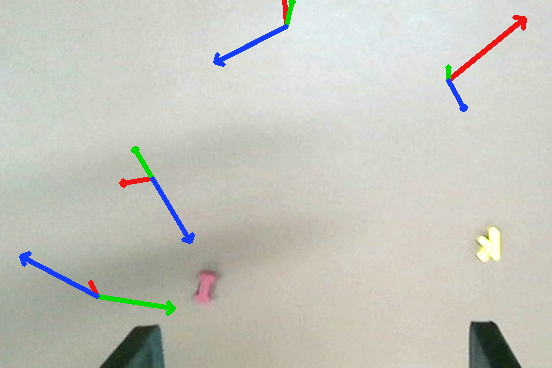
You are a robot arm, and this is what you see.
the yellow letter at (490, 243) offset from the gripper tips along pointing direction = 38.8 cm
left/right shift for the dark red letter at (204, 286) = 13.8 cm to the left
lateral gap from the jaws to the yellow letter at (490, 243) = 16.4 cm to the right
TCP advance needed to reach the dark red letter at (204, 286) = 36.1 cm
